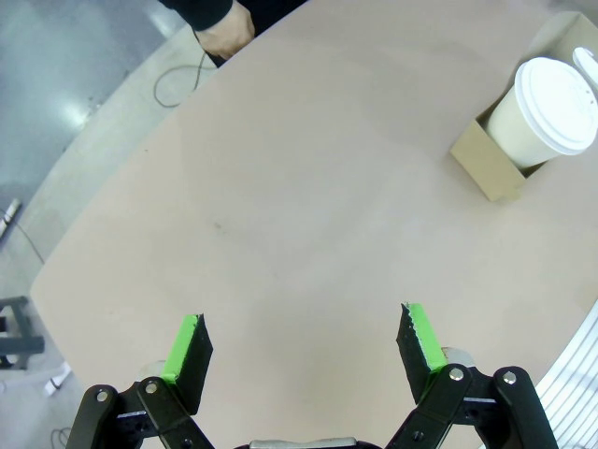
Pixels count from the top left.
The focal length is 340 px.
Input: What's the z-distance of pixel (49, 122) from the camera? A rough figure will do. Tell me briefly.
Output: Close to 166 centimetres.
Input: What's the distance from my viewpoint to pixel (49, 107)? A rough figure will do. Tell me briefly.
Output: 168 centimetres.
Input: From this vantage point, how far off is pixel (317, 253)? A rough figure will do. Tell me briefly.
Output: 39 centimetres.
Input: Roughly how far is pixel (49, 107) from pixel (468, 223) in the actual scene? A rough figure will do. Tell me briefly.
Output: I'd say 237 centimetres.
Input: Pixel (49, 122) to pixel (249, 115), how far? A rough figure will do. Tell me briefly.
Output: About 203 centimetres.
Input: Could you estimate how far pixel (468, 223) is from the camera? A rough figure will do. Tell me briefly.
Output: It's about 37 centimetres away.
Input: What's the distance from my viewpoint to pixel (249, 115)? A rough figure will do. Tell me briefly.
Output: Its depth is about 42 centimetres.
